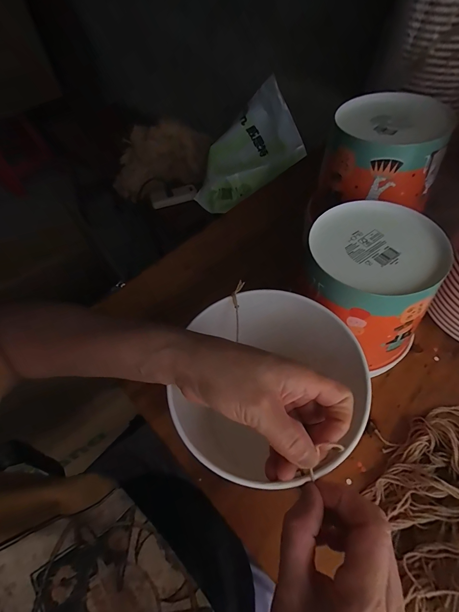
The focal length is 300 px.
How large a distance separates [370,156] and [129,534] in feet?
1.500

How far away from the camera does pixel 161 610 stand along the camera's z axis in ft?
0.824

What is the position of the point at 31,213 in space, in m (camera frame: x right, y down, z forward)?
(-0.916, -0.430, 1.368)

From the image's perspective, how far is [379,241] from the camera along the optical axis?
30.0 centimetres

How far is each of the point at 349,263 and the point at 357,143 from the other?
142mm

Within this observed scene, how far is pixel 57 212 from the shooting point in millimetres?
1391

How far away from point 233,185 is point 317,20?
1.232 feet

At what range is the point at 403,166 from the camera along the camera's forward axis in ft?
1.040

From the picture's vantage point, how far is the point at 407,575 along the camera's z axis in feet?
0.832

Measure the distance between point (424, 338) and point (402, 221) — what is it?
0.562 feet

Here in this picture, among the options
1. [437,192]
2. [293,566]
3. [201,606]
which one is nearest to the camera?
[293,566]

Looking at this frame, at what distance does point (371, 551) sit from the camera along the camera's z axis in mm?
158

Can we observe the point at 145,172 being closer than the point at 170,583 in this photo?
No

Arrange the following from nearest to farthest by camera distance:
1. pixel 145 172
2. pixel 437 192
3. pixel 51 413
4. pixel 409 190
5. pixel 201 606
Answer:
pixel 201 606 → pixel 409 190 → pixel 437 192 → pixel 51 413 → pixel 145 172

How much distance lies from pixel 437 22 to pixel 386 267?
0.283 metres

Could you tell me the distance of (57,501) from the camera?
0.843 ft

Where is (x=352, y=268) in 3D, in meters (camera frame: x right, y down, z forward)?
(0.117, -0.036, 0.283)

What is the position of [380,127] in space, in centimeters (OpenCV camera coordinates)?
(17.4, -20.6, 34.0)

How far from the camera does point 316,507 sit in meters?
0.185

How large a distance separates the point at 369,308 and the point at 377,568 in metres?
0.184

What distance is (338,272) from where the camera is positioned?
0.911 ft

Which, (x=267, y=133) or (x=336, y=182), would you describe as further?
(x=267, y=133)

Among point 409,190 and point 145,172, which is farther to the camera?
point 145,172
